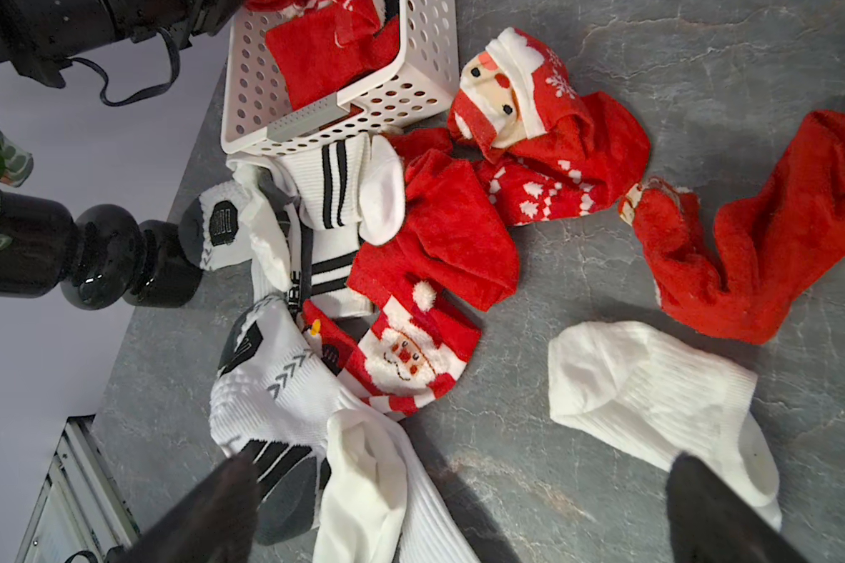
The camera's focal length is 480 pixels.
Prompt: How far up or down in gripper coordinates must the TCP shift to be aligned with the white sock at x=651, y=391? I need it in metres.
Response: 0.102 down

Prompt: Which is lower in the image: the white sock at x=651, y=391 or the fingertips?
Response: the fingertips

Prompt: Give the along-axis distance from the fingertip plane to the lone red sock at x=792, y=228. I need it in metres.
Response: 0.128

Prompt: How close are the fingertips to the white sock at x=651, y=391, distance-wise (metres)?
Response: 0.190

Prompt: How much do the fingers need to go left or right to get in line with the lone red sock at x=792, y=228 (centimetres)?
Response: 14.9 to the right

